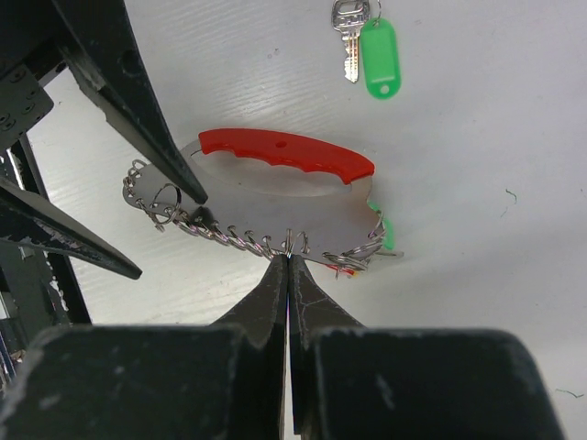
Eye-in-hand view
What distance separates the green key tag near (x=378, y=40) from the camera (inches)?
The green key tag near (x=378, y=40) lies at roughly 8.6 in from the camera.
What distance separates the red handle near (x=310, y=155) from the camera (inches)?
The red handle near (x=310, y=155) lies at roughly 8.2 in from the camera.
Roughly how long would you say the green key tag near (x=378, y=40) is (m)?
In the real world, the longest dimension of the green key tag near (x=378, y=40) is about 0.048 m.
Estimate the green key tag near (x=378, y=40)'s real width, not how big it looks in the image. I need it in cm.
The estimated width of the green key tag near (x=378, y=40) is 2.1 cm.
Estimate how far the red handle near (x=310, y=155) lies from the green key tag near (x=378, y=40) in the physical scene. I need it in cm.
The Euclidean distance from the green key tag near (x=378, y=40) to the red handle near (x=310, y=155) measures 8.5 cm.
